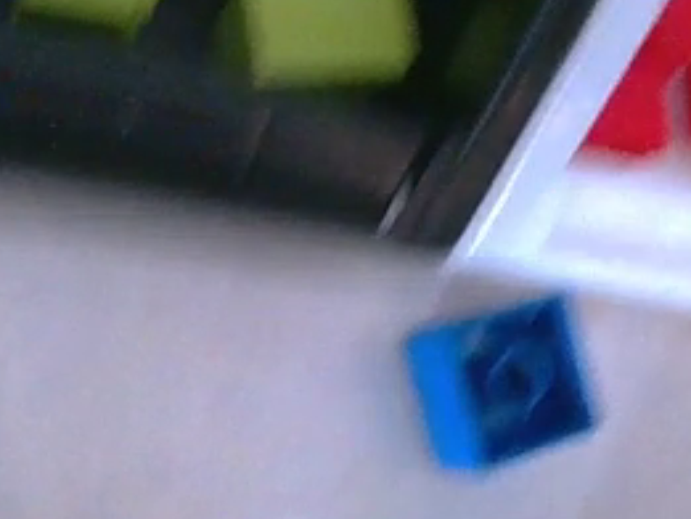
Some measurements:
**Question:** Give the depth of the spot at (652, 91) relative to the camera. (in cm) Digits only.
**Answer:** 22.8

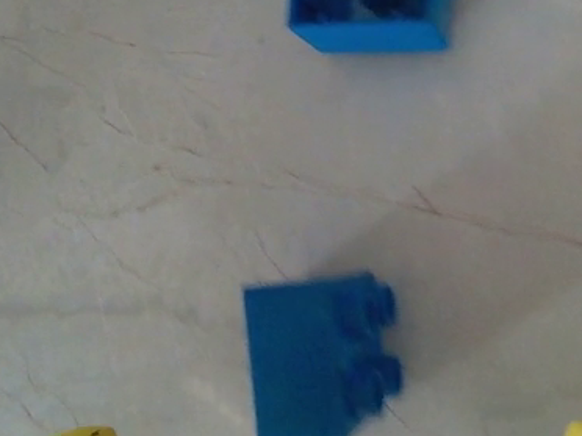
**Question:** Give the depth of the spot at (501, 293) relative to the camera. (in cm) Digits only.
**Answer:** 13.4

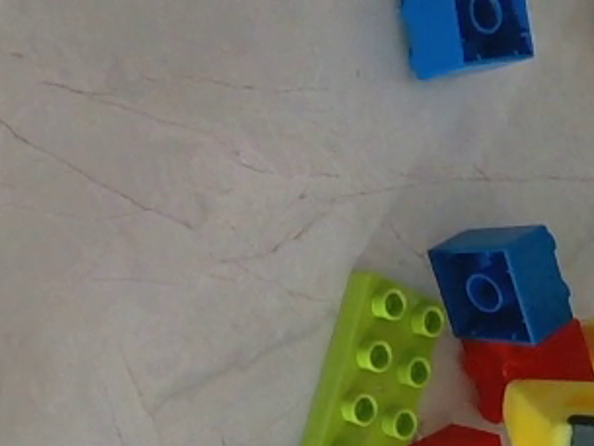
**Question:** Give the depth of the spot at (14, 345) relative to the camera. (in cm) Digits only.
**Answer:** 18.1

